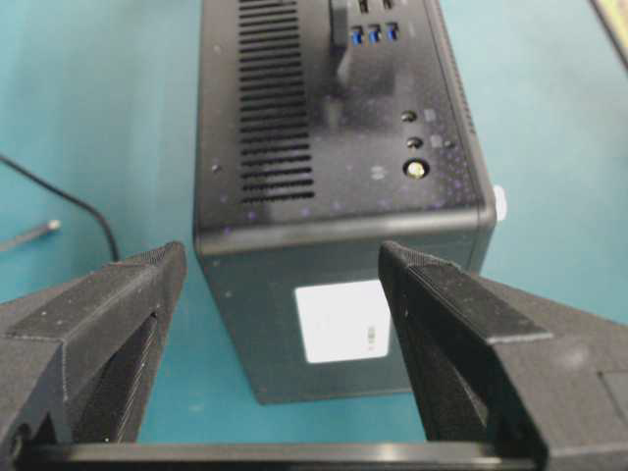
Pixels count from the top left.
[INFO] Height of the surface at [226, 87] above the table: 7.9 in
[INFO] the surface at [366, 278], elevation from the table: 6.4 in
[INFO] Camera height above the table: 15.6 in
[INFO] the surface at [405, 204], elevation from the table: 7.9 in
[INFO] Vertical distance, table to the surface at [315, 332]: 4.4 in
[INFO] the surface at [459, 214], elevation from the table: 7.8 in
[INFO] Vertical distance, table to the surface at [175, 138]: 0.0 in
